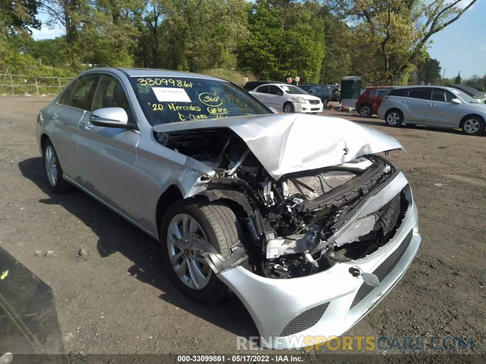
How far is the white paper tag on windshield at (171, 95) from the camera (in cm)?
384.6
